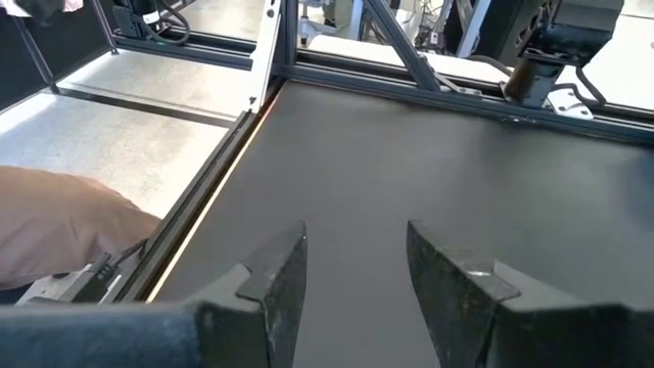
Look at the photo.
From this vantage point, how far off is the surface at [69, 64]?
approx. 196.3 cm
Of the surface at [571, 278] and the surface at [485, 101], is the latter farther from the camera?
yes
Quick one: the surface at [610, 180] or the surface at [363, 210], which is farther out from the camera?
the surface at [610, 180]
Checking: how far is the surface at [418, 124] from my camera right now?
approx. 44.4 cm
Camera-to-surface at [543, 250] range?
approx. 30.8 cm
